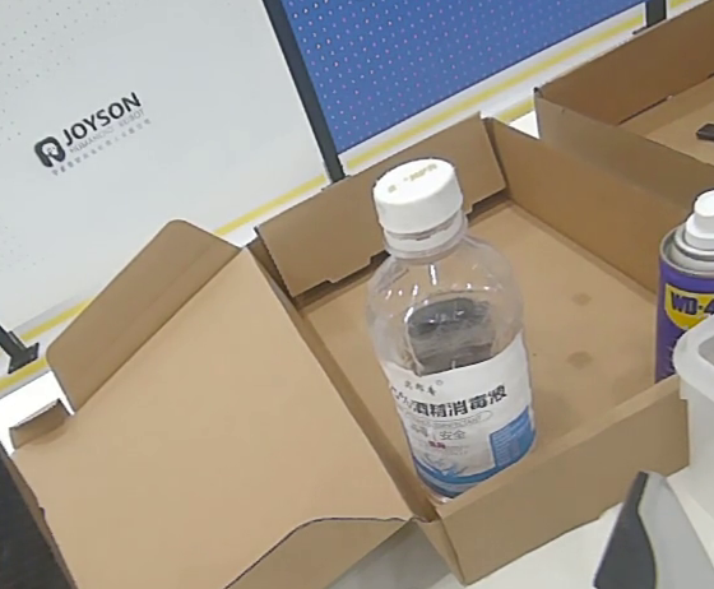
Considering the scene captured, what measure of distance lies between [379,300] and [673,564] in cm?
17.1

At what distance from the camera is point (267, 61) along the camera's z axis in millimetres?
2393

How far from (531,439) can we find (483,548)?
57 mm

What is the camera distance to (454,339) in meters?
0.246

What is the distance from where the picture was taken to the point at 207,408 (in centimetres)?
38.7

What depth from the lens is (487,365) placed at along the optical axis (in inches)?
9.95

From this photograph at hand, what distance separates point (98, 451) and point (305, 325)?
18.2 cm

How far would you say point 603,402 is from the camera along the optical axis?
354 millimetres

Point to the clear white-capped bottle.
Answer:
(455, 365)

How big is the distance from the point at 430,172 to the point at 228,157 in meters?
2.353

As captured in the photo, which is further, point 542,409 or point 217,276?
point 217,276

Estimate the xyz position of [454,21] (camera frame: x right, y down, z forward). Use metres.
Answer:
(0.360, -1.007, 2.571)

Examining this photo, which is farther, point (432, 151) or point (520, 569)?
point (432, 151)

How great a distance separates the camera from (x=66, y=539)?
14.75 inches

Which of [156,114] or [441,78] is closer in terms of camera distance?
[156,114]

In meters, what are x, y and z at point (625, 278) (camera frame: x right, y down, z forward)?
(0.180, -0.010, 0.431)

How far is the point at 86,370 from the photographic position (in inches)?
19.53

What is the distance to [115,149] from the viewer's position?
232.4 cm
